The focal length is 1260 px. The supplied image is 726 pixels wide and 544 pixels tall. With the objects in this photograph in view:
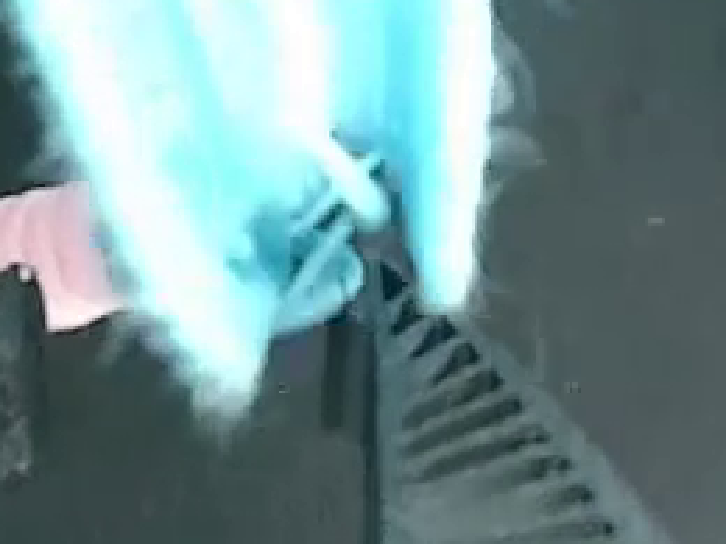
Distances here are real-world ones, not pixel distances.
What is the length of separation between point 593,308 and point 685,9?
9.1 centimetres

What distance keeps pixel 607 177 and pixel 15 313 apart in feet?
0.785

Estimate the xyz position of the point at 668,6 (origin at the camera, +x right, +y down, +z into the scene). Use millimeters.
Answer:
(82, -73, 357)

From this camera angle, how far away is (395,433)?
0.370ft

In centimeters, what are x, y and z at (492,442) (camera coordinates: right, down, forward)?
(1.1, 1.4, 11.2)

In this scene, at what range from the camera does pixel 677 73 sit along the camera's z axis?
358mm

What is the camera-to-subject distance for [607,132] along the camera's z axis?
34.0 cm

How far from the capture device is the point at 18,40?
23.3 centimetres

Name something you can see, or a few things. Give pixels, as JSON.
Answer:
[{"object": "pink bead", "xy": [20, 249]}]

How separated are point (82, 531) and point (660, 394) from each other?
0.556 feet

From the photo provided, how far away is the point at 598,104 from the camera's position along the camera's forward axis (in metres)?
0.338

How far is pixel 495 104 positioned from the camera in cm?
31.5

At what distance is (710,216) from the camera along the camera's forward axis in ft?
1.199

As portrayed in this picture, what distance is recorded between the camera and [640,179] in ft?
1.140

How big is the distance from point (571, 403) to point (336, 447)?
0.241 feet
